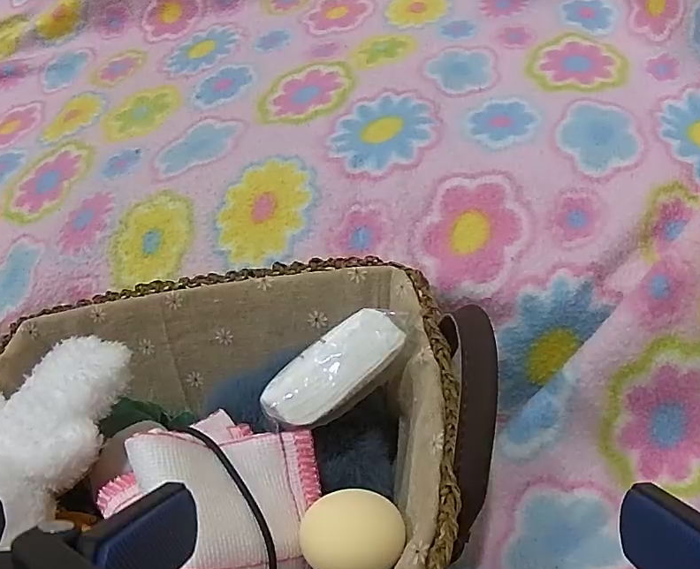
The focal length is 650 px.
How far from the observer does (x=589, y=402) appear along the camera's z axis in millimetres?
283

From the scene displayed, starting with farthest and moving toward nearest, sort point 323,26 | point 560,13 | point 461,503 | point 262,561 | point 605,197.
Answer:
point 323,26, point 560,13, point 605,197, point 262,561, point 461,503

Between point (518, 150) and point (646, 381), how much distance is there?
0.473 feet

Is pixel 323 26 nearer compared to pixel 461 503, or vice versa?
pixel 461 503

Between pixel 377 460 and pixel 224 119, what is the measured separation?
0.26 meters

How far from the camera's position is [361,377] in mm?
261

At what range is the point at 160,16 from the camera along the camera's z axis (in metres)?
0.57

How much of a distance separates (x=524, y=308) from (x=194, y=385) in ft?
0.59

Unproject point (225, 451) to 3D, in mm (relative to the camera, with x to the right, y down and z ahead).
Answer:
(-48, 63, 246)

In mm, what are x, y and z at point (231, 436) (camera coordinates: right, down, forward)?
(-48, 60, 259)

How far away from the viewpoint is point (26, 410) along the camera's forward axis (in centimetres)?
25.6

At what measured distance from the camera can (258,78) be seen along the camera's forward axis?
1.541 ft

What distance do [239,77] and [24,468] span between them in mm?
335

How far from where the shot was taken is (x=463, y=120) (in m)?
0.38

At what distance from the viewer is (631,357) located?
27.7 centimetres

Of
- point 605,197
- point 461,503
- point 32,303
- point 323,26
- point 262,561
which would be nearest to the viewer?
point 461,503

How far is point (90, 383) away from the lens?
26.7 cm

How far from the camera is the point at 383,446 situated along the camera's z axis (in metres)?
0.29

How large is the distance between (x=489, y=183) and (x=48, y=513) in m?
0.26

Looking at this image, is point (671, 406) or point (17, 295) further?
point (17, 295)

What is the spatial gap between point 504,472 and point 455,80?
0.25 meters

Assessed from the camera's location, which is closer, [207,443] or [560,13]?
[207,443]

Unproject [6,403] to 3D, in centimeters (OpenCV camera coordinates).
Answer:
(-15.6, 5.1, 26.7)
